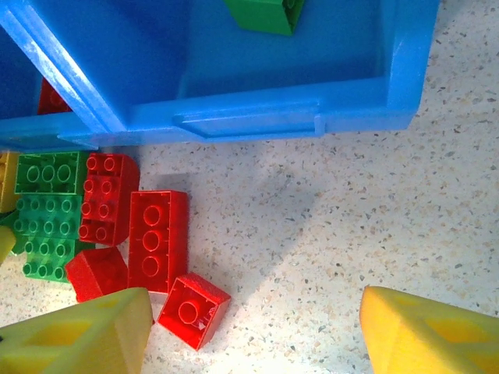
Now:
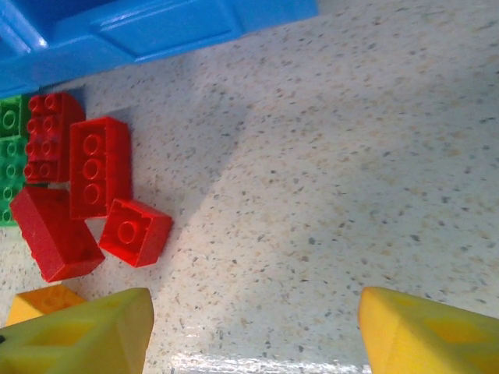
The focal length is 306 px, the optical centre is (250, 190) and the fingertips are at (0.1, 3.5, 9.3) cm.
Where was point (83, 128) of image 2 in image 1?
[144, 197]
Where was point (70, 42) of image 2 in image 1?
[149, 129]
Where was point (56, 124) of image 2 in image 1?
[114, 186]
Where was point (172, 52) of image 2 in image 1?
[246, 138]
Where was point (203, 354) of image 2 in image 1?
out of view
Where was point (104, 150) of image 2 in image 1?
[167, 225]
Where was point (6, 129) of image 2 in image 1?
[60, 183]
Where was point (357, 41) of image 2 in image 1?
[435, 146]
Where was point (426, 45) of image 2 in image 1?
out of view
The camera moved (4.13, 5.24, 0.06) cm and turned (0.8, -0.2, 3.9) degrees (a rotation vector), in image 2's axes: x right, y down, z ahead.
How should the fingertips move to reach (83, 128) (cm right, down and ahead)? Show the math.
Match in image 1: (144, 197)
Lens distortion: small
With the camera's turn undone = (144, 197) rotated by (-0.8, 0.2, -3.9) degrees = (146, 208)
Parallax in y = 208 - 128 = 80 px
Pixels from centre = 208 - 190 = 18 px
Depth = (focal length * move down - pixels from centre * move ahead) / parallax = (306 * 5.24 - 18 * 0.06) / 80 = (1603.44 - 1.08) / 80 = 1602.36 / 80 = 20.0 cm
Right of the camera: about -11.1 cm
Down from the camera: about -4.1 cm
From the fingertips = (right, down, depth) - fingertips = (-11.1, -4.1, 20.0) - (0.1, 3.5, 9.3) = (-11.2, -7.6, 10.7) cm
Between the fingers? no
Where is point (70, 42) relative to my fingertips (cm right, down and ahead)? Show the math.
Match in image 1: (149, 129)
Lens distortion: small
With the camera's turn undone = (149, 129) rotated by (-0.8, 0.2, -3.9) degrees = (147, 140)
Parallax in y = 140 - 42 = 98 px
Pixels from centre = 140 - 190 = -50 px
Depth = (focal length * move down - pixels from centre * move ahead) / parallax = (306 * 5.24 - (-50) * 0.06) / 98 = (1603.44 - (-3)) / 98 = 1606.44 / 98 = 16.4 cm
Right of the camera: about -9.8 cm
Down from the camera: about -8.0 cm
From the fingertips = (right, down, depth) - fingertips = (-9.8, -8.0, 16.4) - (0.1, 3.5, 9.3) = (-9.9, -11.5, 7.1) cm
Between the fingers? no
